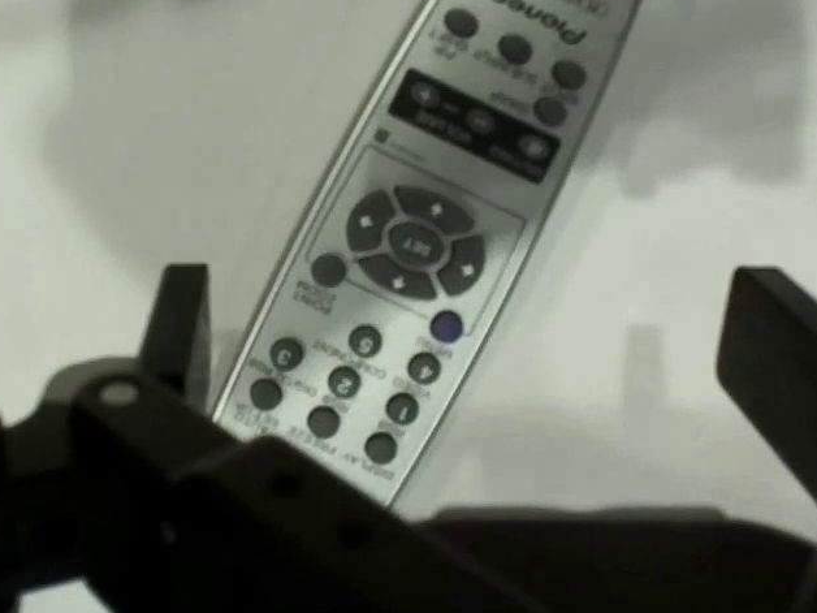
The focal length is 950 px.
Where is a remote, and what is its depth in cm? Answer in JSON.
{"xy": [445, 176], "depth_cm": 20.0}
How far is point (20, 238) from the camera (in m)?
0.230
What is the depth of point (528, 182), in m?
0.199
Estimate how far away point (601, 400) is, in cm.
22.0
